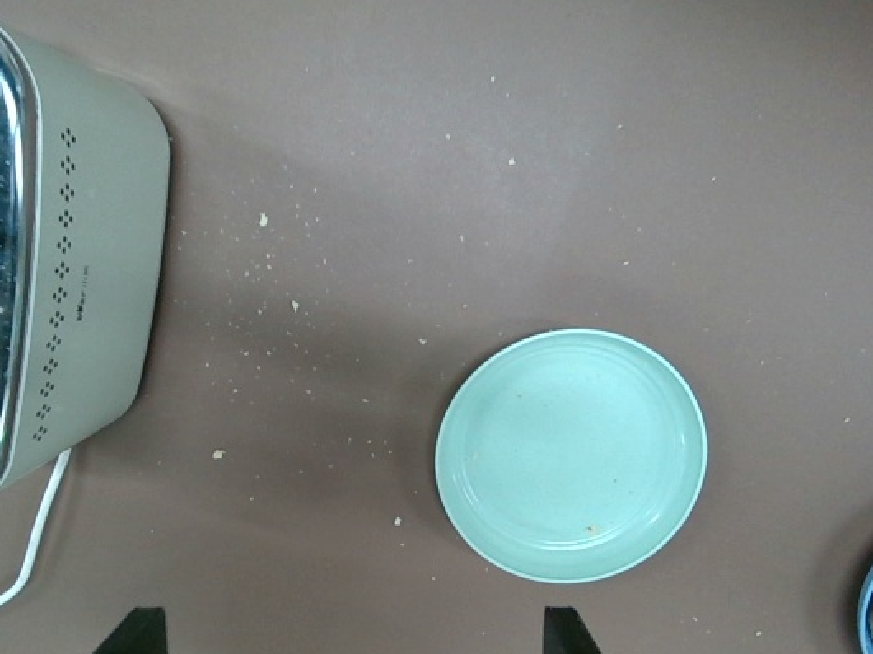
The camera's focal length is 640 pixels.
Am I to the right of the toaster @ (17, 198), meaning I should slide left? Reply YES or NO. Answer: YES
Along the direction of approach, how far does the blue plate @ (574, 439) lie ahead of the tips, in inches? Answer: about 12.6 in
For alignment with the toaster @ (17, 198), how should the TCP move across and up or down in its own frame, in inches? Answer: left by 6.4 in / up by 5.2 in
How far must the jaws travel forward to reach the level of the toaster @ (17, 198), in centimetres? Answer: about 13.5 cm
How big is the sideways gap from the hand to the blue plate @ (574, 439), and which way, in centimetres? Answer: right by 14.4 cm
